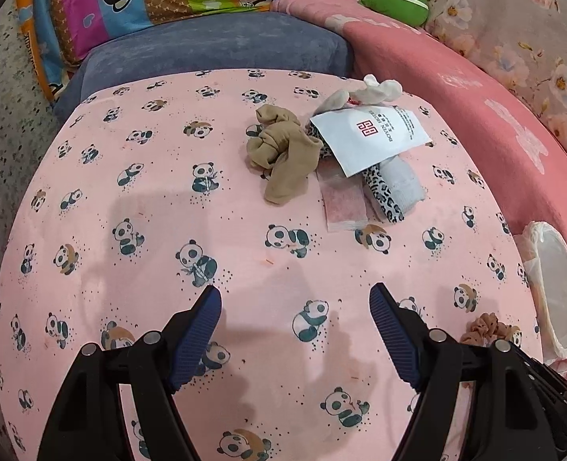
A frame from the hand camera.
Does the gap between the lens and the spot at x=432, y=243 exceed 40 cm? no
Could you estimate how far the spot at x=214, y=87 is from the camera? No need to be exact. 29 cm
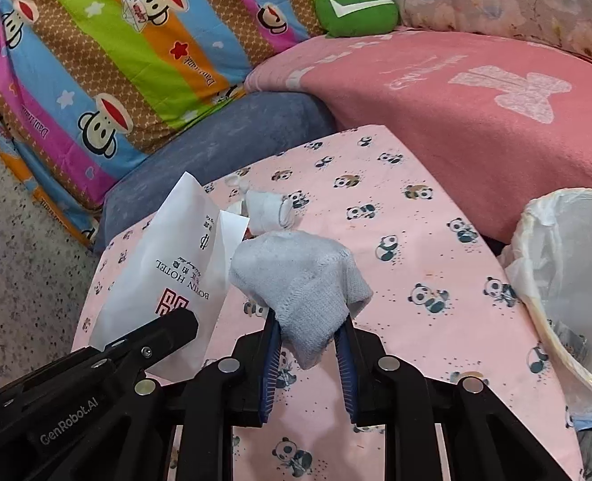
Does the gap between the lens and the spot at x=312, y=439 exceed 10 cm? yes
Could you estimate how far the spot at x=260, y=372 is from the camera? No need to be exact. 7 cm
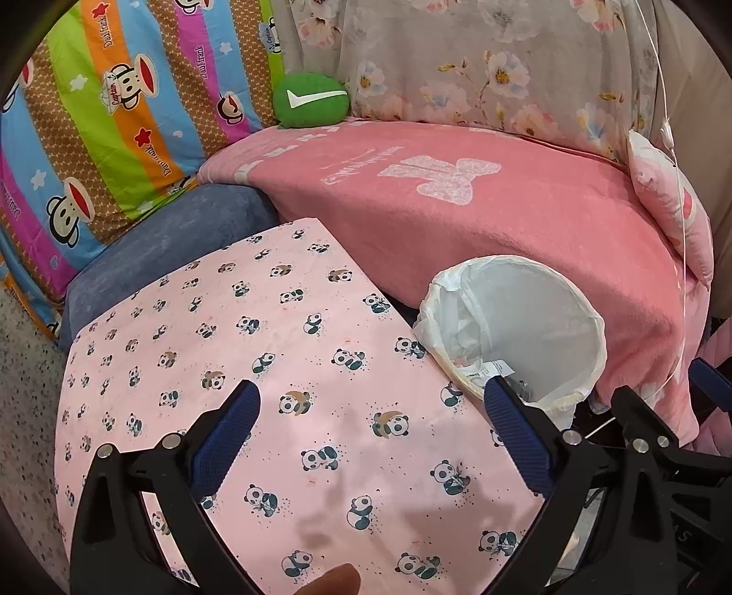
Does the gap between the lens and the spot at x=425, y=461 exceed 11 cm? yes
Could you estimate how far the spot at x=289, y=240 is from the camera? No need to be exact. 48 cm
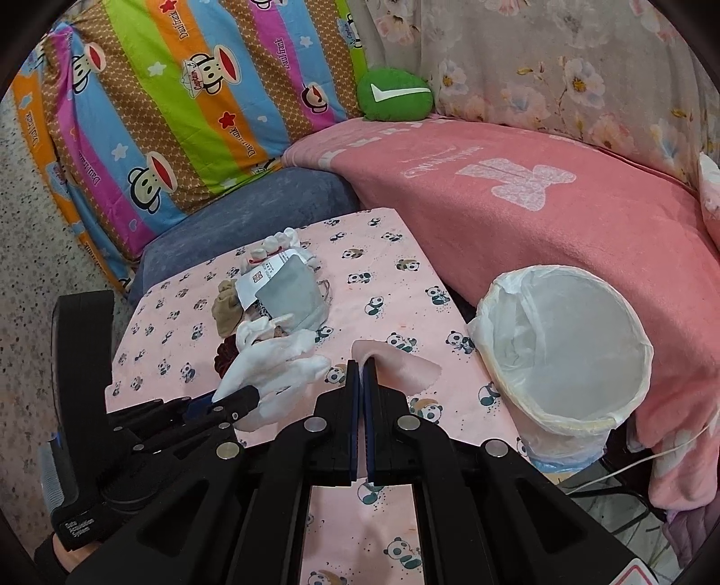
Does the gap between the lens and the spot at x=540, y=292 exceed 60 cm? no
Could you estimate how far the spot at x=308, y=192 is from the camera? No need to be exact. 77 cm
